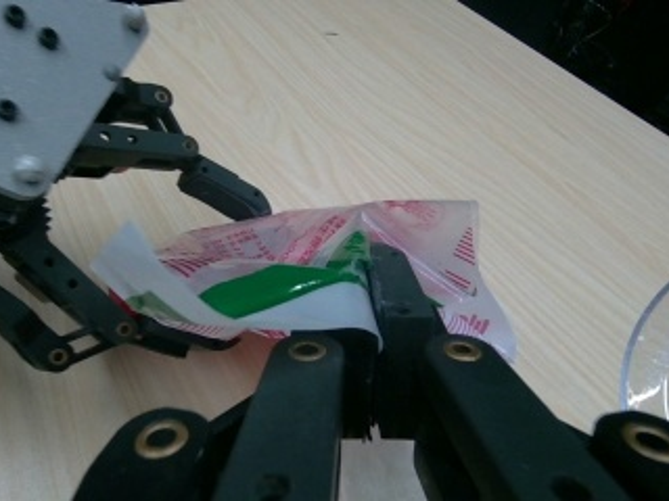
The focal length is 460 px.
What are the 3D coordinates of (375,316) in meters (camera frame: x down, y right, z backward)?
(0.013, 0.008, -0.087)

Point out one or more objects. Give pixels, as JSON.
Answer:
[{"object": "white-and-green inner packet", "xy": [274, 291]}]

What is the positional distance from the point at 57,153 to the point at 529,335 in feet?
0.847

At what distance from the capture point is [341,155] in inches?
13.67

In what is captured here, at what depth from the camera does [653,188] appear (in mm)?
390

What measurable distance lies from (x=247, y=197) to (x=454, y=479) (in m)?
0.160

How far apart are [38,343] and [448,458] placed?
144mm

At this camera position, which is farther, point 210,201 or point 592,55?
point 592,55

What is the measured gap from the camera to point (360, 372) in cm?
8.0

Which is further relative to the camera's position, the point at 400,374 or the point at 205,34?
the point at 205,34

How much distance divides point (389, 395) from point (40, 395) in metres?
0.195

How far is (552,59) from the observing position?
1658 millimetres

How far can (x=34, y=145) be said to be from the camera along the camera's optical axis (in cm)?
10.0

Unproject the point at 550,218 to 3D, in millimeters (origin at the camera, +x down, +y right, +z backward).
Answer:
(-24, 161, -343)

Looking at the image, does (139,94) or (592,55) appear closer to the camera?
(139,94)

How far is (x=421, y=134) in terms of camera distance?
15.03 inches

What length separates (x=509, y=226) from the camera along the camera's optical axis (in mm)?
329

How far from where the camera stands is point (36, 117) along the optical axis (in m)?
0.101
